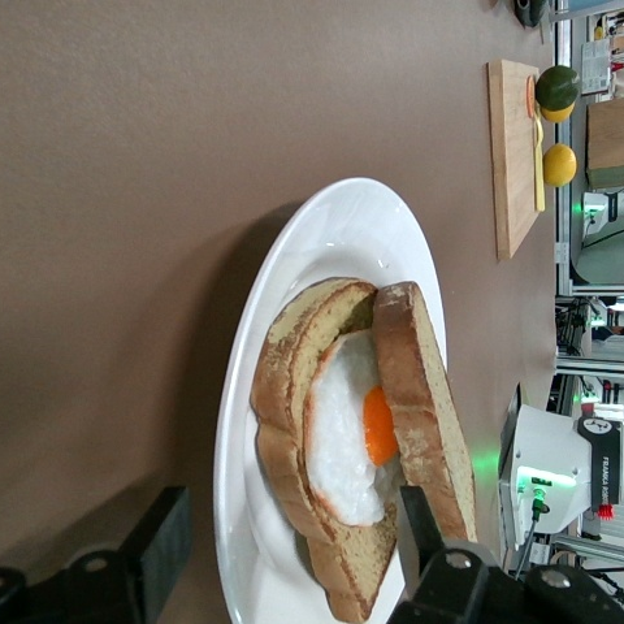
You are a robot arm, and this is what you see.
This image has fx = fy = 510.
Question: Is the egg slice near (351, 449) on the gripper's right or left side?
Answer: I'm going with right.

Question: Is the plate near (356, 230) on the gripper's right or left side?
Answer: I'm going with right.

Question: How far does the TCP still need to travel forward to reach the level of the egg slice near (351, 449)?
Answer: About 5.3 centimetres.

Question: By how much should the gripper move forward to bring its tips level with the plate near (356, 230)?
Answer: About 8.9 centimetres, forward only.

